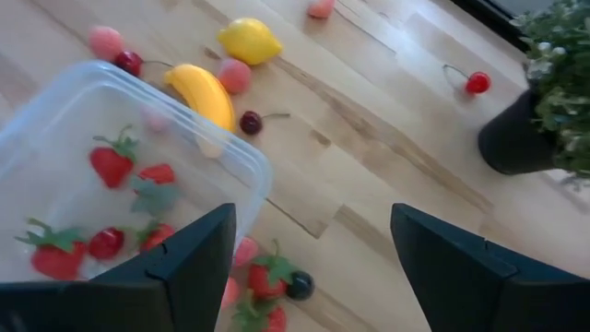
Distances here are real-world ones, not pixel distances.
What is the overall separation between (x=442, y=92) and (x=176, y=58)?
29.6cm

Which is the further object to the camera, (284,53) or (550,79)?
(284,53)

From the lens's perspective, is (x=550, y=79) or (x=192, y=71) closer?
(x=550, y=79)

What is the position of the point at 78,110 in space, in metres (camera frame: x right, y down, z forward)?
(-0.195, -0.050, 0.271)

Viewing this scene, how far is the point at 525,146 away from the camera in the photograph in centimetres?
27.6

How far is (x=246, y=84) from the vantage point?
0.958 ft

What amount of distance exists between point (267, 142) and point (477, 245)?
0.235m

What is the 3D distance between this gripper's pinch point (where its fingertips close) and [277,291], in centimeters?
15.1

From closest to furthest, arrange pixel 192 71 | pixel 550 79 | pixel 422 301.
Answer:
pixel 422 301 → pixel 550 79 → pixel 192 71

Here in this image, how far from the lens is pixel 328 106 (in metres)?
0.316

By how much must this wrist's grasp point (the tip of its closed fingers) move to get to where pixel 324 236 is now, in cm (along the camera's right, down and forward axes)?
(1.7, 4.6, 16.6)

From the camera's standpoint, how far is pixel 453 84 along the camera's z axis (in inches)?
13.97

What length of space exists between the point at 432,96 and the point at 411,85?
1.09 inches

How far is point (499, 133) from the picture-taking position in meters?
0.306

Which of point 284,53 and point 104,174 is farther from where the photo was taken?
point 284,53

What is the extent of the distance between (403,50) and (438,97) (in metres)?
0.070

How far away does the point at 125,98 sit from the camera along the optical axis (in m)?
0.282

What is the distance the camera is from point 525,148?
278 mm

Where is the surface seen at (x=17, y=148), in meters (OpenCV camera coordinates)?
(-0.235, -0.014, 0.253)

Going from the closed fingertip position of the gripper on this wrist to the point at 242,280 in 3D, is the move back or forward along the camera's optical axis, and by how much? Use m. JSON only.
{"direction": "forward", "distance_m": 0.140}

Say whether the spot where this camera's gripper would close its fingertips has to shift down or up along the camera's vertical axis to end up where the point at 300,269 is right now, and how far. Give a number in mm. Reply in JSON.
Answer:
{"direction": "down", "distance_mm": 73}

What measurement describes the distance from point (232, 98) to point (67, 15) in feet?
0.607

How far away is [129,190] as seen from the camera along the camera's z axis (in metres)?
0.258

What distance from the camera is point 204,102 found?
26.5cm

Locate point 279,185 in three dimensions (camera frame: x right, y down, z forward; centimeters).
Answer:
(-1.3, 1.9, 28.3)

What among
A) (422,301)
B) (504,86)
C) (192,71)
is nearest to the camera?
(422,301)

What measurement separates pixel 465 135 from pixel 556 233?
140 millimetres
